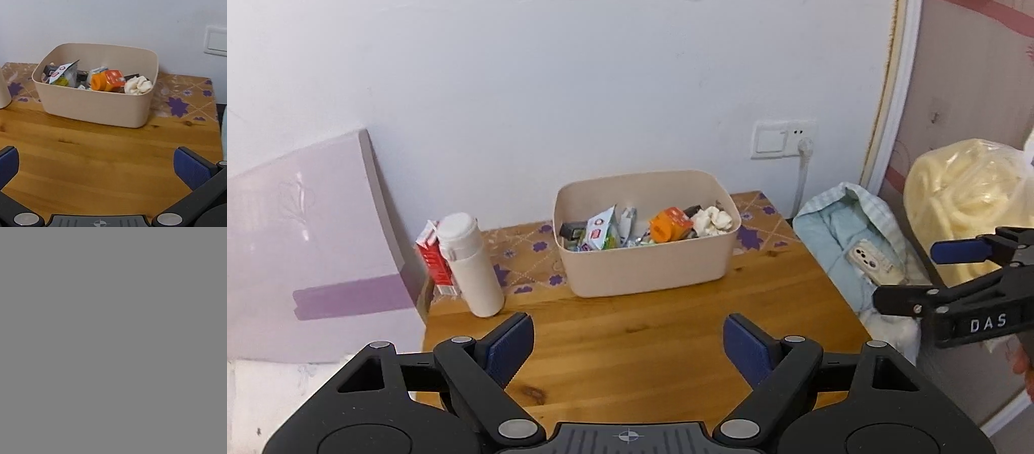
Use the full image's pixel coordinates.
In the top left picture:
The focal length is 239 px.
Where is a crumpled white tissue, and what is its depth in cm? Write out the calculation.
Pixel: (137, 85)
Opposite edges: (124, 88), (152, 83)
Size in pixels = √((152 − 124)² + (88 − 83)²) = 28 px
True size ≈ 6.8 cm
Depth = focal length × true size / size in pixels = 239 × 6.8 / 28 = 58.0 cm
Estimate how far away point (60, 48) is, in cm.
66.2
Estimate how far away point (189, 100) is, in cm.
61.3
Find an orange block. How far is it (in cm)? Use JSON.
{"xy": [109, 80], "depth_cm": 58.0}
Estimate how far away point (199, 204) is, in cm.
6.1
